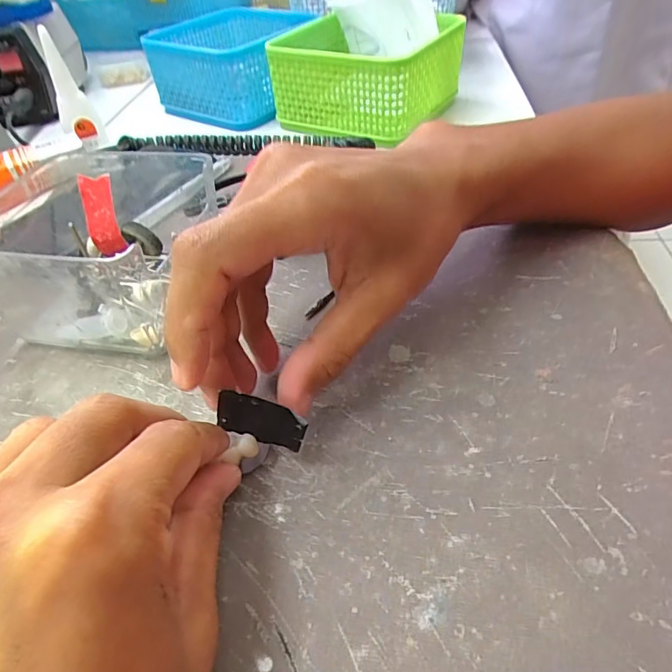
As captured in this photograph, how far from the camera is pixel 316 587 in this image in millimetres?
154

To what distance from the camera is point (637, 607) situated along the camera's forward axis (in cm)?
14.5

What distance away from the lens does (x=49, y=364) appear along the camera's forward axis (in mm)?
234

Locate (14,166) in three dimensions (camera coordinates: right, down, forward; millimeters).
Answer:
(-240, -126, 361)

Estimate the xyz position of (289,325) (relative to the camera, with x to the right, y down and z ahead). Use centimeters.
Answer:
(-2.4, -0.5, 24.5)

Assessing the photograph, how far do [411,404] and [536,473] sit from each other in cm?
5.3

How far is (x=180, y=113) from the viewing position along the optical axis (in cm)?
46.6

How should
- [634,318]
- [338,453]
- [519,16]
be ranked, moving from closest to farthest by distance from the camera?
[338,453]
[634,318]
[519,16]

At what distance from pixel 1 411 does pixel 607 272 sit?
0.994 ft

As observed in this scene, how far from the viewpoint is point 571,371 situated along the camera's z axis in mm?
212

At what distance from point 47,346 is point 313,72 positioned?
0.283 meters

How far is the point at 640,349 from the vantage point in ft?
0.717

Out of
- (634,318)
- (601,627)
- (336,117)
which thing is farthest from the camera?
(336,117)

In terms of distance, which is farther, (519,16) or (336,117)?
(519,16)

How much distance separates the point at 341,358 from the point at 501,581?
0.089m

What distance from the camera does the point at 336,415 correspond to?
0.203m

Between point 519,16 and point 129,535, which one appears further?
point 519,16

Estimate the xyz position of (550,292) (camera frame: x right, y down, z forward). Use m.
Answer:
(0.110, -0.022, 0.252)

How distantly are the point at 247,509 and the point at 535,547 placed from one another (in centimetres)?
9.9

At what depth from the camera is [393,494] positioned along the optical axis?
17.6 centimetres

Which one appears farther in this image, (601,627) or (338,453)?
(338,453)

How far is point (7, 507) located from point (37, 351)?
0.165m

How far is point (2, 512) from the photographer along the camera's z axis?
0.099 m
